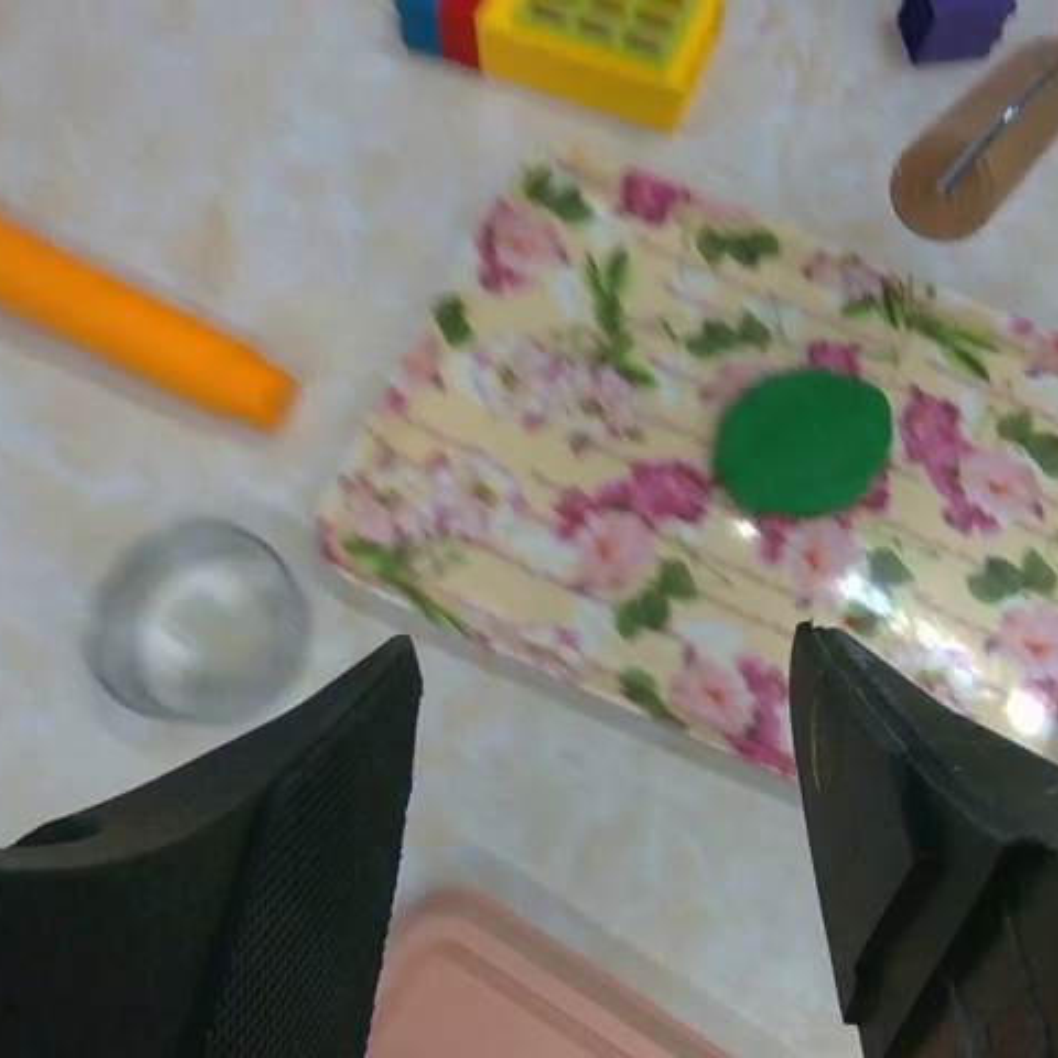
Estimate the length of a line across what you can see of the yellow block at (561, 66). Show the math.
Real size ≈ 10.3 cm
Opposite edges: (481, 66), (704, 66)
Size in the image = 704 − 481 = 223 px
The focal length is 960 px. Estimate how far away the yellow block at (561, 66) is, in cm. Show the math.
Distance from the camera = focal length × real size / size in the image = 960 × 10.3 / 223 = 44.3 cm
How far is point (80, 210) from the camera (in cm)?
41.3
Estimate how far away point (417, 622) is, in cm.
36.2
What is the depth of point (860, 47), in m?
0.46
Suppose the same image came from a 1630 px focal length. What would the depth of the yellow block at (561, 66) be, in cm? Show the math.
Distance from the camera = focal length × real size / size in the image = 1630 × 10.3 / 223 = 75.3 cm
